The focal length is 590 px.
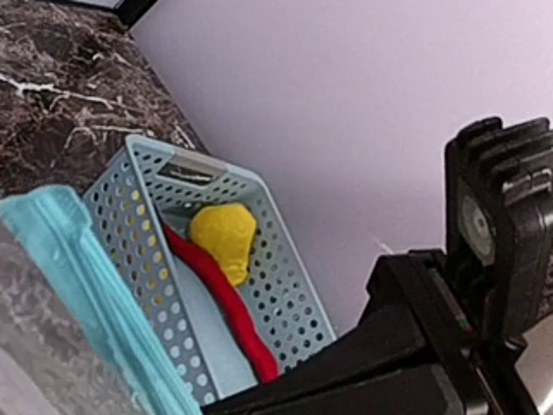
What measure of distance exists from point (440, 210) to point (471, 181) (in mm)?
652

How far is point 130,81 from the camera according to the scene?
728 mm

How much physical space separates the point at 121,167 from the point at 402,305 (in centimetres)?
35.5

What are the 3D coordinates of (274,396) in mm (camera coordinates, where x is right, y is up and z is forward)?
(0, -56, 169)

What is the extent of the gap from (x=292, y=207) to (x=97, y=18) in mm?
383

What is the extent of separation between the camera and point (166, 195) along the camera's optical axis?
0.590 meters

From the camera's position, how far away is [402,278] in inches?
7.80

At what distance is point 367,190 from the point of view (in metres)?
0.799

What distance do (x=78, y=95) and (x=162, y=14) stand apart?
0.321 m

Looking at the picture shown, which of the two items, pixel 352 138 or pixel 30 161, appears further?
pixel 352 138

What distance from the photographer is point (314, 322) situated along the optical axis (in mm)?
592

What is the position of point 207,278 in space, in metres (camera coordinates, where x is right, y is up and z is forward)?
(-0.069, -0.071, 0.592)

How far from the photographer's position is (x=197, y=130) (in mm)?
882

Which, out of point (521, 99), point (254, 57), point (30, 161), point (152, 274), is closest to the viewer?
point (152, 274)

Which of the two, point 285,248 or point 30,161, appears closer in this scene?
point 30,161

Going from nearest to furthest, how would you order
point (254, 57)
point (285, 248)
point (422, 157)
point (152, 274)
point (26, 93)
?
1. point (152, 274)
2. point (26, 93)
3. point (285, 248)
4. point (422, 157)
5. point (254, 57)

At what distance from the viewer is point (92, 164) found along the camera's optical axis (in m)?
0.569

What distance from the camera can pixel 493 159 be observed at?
0.127 m

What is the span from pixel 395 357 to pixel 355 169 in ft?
2.094

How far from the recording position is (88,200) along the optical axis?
1.689 feet

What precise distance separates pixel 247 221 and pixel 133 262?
0.167m

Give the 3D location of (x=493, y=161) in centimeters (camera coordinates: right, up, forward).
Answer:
(4.9, 1.0, 12.7)

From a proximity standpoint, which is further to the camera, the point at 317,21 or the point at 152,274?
the point at 317,21
